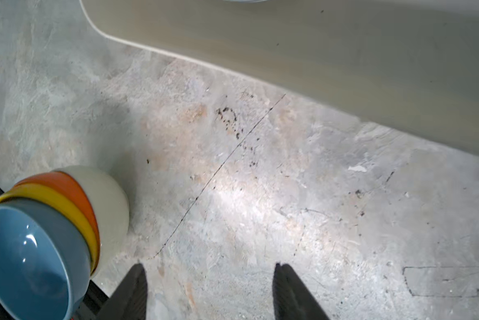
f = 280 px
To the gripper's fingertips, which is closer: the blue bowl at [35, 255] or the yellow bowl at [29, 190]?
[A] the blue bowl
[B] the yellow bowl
B

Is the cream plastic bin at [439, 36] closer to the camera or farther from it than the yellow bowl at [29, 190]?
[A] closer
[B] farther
A

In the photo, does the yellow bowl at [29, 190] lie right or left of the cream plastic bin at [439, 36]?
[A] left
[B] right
A

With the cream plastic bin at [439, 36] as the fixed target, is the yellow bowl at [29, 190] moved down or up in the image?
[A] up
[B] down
A

